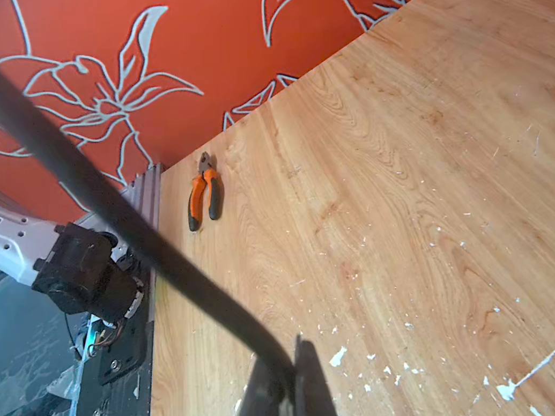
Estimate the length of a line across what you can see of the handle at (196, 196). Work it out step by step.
True span ≈ 7.9 cm
Edge pixels: (192, 231), (199, 175)
Apparent span = √((199 - 192)² + (231 - 175)²) = 56 px
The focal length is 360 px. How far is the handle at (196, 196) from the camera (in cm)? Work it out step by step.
Distance from the camera = focal length × true span / apparent span = 360 × 7.9 / 56 = 50.8 cm
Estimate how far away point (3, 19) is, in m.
0.562
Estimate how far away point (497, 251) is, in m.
0.364
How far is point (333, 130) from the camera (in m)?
0.536
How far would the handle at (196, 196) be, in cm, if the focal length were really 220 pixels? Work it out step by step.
Distance from the camera = focal length × true span / apparent span = 220 × 7.9 / 56 = 31.0 cm
